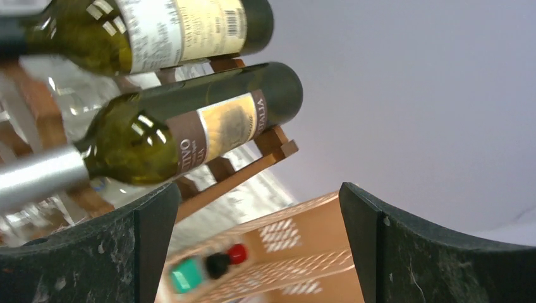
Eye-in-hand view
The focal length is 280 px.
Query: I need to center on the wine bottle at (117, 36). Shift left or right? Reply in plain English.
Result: With the gripper as reference, the wine bottle at (117, 36) sits to the left.
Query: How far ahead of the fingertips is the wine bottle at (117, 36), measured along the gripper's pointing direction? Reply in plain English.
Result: Looking down the gripper's axis, the fingertips are behind the wine bottle at (117, 36) by 4.6 in.
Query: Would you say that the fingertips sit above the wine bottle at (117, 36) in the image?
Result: No.
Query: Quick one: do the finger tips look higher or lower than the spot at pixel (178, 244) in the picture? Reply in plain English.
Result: In the picture, the finger tips appear higher than the spot at pixel (178, 244).
